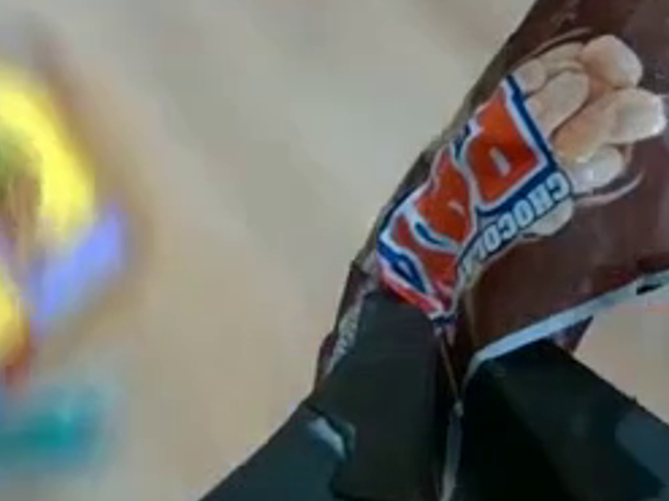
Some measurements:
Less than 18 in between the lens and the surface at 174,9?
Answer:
yes
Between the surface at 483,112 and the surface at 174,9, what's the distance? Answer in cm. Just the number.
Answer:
18.8
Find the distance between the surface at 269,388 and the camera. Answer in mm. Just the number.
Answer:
247
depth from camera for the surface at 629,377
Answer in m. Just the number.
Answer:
0.219
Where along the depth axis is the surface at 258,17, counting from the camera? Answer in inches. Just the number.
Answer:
10.0
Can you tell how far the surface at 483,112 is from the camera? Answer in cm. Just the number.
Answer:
9.5
